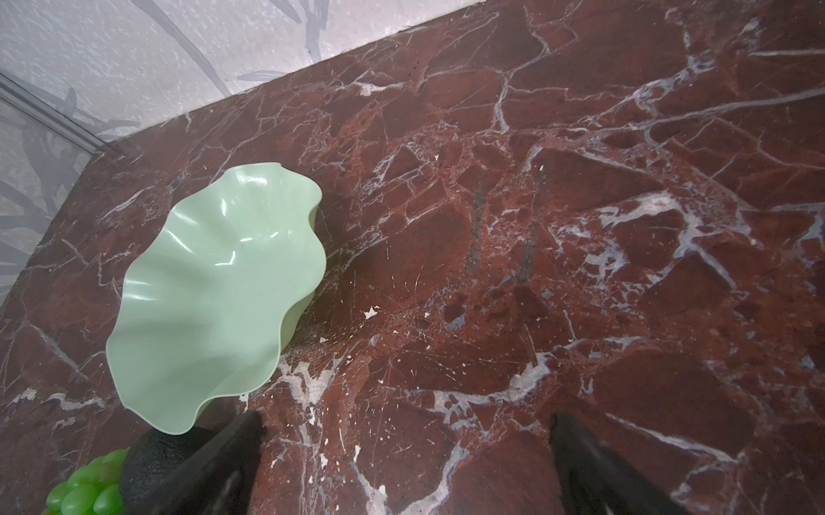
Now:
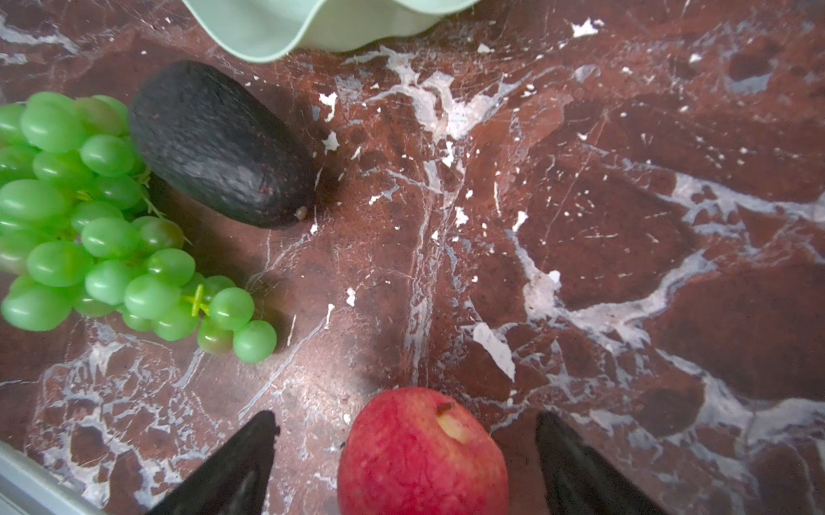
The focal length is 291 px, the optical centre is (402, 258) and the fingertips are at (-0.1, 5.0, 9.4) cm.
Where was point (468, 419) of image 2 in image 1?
out of view
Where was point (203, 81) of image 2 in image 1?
[156, 446]
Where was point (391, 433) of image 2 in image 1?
out of view
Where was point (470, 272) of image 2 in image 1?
[334, 503]
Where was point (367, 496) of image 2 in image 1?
out of view
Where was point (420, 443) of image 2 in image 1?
out of view
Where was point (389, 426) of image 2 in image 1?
out of view
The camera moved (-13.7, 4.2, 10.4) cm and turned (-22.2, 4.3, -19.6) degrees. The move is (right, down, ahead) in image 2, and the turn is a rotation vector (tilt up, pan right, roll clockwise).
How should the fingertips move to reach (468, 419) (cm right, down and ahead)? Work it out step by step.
Same point in image 1: out of view, so can't triangulate
Depth: about 11.2 cm
Right of the camera: about 2.5 cm
Down from the camera: about 5.8 cm
From the fingertips = (right, down, depth) - fingertips = (2.5, 5.8, 11.2) - (-0.1, 5.0, 9.4) = (2.6, 0.8, 1.8) cm
Between the fingers? maybe
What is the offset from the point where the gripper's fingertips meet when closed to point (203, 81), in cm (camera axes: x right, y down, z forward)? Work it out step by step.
Same point in image 1: (156, 446)
Lens distortion: small, but non-square pixels can throw off triangulation
Depth: about 11.9 cm
Right of the camera: about -8.1 cm
Down from the camera: about -6.8 cm
From the fingertips = (right, down, depth) - fingertips = (-8.1, -6.8, 11.9) - (-0.1, 5.0, 9.4) = (-8.0, -11.8, 2.5) cm
Between the fingers? no
